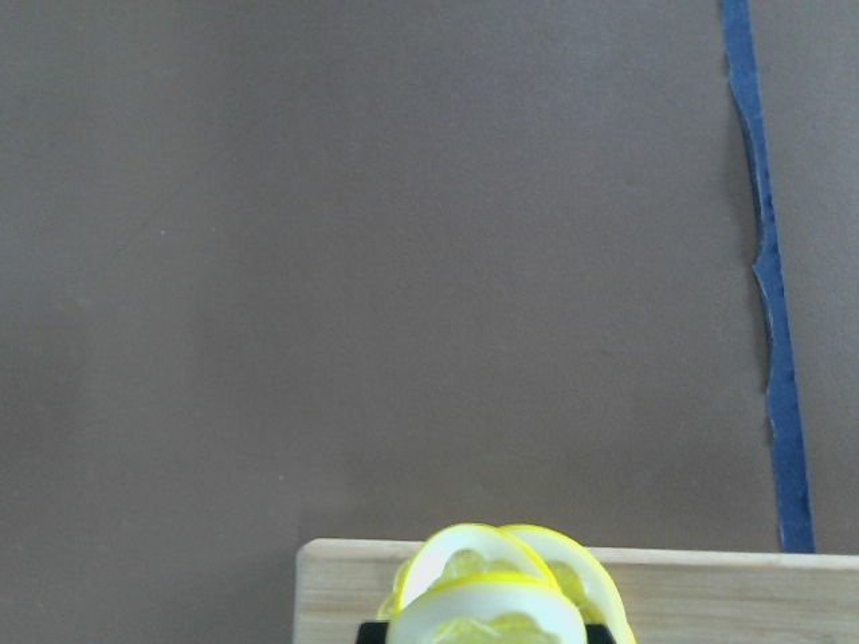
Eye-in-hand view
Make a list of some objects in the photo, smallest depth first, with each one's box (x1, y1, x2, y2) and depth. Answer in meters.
1. wooden board: [294, 539, 859, 644]; 0.183 m
2. blue tape strip: [723, 0, 815, 553]; 0.200 m

